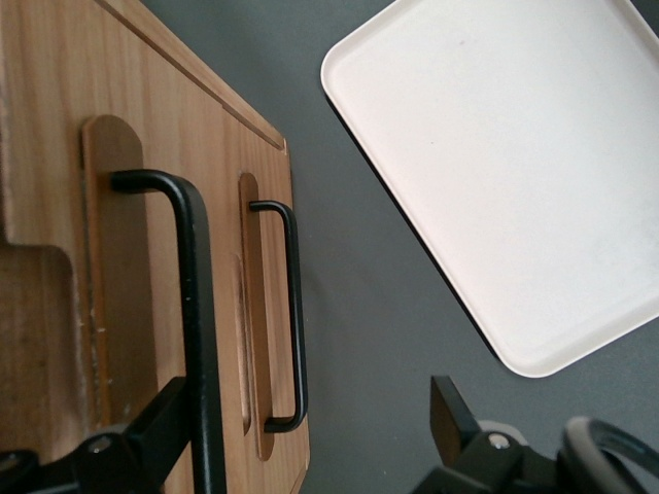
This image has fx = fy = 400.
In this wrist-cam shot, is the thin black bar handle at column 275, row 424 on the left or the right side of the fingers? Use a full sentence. The side of the gripper that the thin black bar handle at column 275, row 424 is on is the left.
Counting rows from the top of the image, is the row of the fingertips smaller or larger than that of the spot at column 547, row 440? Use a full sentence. The row number is smaller for the fingertips.
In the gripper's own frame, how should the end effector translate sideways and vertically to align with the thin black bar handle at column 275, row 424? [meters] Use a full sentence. Aligning the claw with the thin black bar handle at column 275, row 424 in the gripper frame takes 0.033m to the left and 0.090m down.
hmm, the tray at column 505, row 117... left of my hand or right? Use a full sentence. Measured against the claw, the tray at column 505, row 117 lies right.
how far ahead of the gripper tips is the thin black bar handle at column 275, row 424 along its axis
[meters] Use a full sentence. The remaining forward travel before the fingers are even with the thin black bar handle at column 275, row 424 is 0.118m.
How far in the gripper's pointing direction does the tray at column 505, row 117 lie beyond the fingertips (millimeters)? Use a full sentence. Looking down the gripper's axis, the fingertips are behind the tray at column 505, row 117 by 244mm.
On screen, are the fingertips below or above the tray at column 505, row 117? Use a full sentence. The fingertips appear below the tray at column 505, row 117 in the picture.
